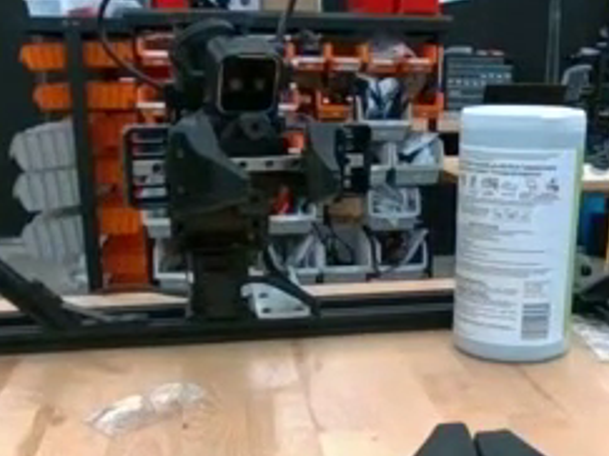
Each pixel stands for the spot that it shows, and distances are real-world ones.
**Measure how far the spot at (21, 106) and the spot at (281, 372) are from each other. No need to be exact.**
approx. 339 centimeters

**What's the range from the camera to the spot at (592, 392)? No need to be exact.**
approx. 61 centimeters

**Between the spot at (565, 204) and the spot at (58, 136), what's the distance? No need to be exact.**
approx. 224 centimeters

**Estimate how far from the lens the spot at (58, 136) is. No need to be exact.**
approx. 265 centimeters

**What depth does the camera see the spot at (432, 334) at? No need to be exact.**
approx. 76 centimeters

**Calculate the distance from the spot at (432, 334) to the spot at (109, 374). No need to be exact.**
approx. 29 centimeters

